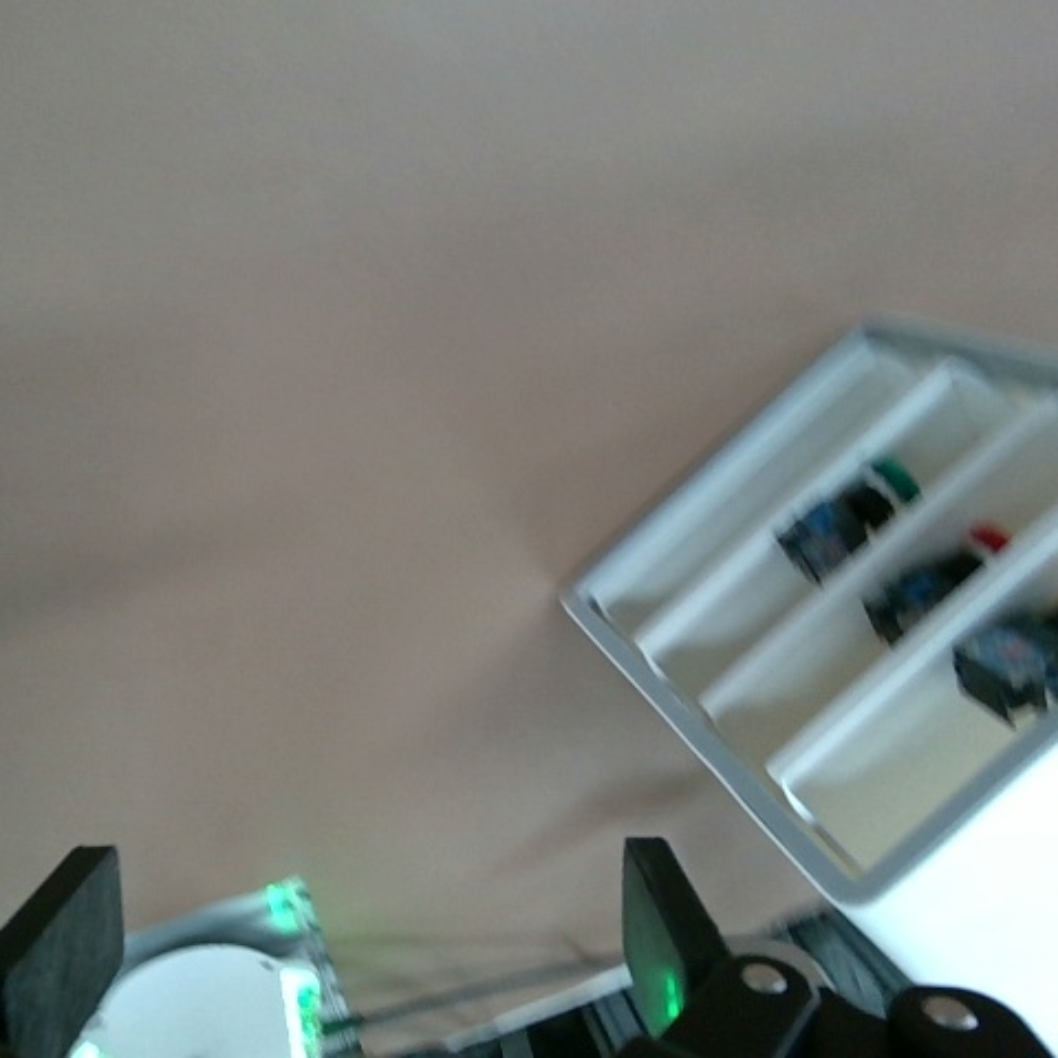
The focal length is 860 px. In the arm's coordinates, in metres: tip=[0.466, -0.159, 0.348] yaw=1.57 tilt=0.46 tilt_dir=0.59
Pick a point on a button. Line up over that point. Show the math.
Button: pixel (1045, 649)
Going straight down, the gripper lands at: (237, 378)
Error right in the image ≈ 0.328 m
Error up in the image ≈ -0.090 m
Image right, in the arm's axes = (cos(yaw), sin(yaw)) = (cos(1.57), sin(1.57)) = (0.001, 1.000)
Image up, in the arm's axes = (-sin(yaw), cos(yaw)) = (-1.000, 0.001)
Move = error right × image right + error up × image up = 0.328 × (0.001, 1.000) + (-0.090) × (-1.000, 0.001) = (0.090, 0.328) m
New position = tip + move = (0.466, -0.159) + (0.090, 0.328) = (0.556, 0.169) m
Distance to move = √(0.090² + 0.328²) = 0.340 m
Lined up before moving (within 0.02 m)? 0.340 ≥ 0.02, so no
